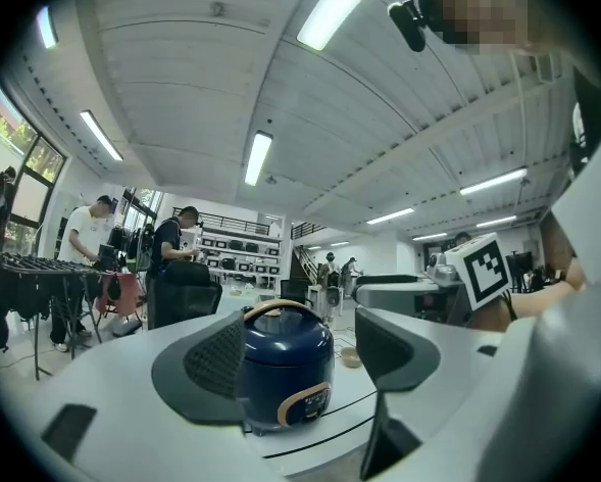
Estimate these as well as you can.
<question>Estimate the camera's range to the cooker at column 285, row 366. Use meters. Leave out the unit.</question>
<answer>0.23</answer>
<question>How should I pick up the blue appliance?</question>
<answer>Lift it by the curved handle on top, keeping it level.</answer>
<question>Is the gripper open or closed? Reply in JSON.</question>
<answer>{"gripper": "open"}</answer>
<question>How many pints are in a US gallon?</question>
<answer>There are 8 US pints in a US gallon.</answer>
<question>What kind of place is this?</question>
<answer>A large indoor workshop or lab</answer>
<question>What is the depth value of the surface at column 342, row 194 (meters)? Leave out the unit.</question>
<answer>2.87</answer>
